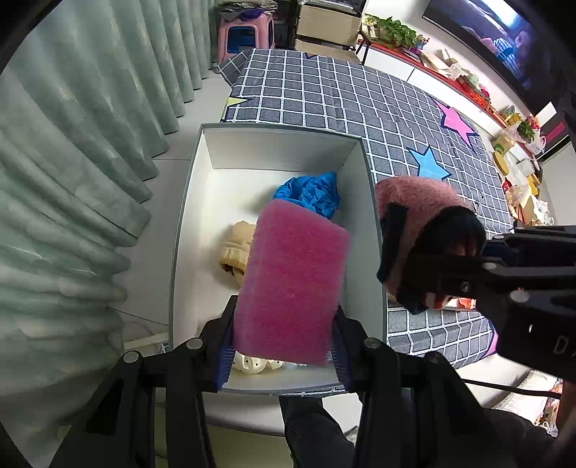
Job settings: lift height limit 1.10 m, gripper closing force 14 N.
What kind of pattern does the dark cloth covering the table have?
A white grid of squares
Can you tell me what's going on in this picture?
A black gripper holds a bright pink item above a white bin with a few fabric items in it, next to a table with a checked cloth, while another gripper at the right holds something pinkish and dark.
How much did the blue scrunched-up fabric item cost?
I can't tell its price from a photo.
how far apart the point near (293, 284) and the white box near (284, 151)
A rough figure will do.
~240mm
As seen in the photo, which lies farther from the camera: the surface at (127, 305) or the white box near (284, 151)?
the surface at (127, 305)
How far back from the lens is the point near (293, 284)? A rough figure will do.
~91mm
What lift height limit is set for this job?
1.10 m
